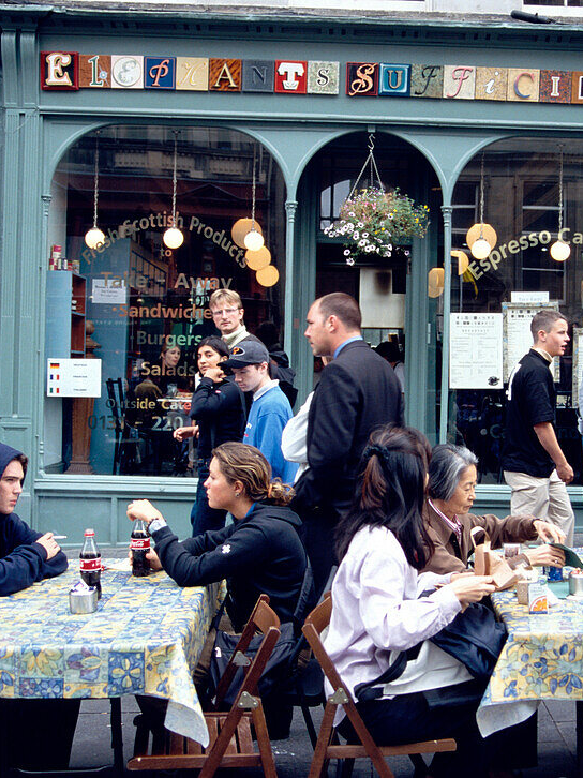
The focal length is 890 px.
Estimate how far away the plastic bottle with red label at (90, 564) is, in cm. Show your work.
Endpoints: (93, 530), (98, 598)
True size: about 28.7 cm
Size in pixels = sqrt((98 - 93)^2 + (598 - 530)^2) = 68 px
Distance from the camera = focal length * true size / size in pixels = 890 * 28.7 / 68 = 375.6 cm
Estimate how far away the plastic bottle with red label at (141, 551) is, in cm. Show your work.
Endpoints: (138, 520), (141, 576)
True size: about 26.0 cm
Size in pixels = sqrt((141 - 138)^2 + (576 - 520)^2) = 56 px
Distance from the camera = focal length * true size / size in pixels = 890 * 26.0 / 56 = 413.2 cm
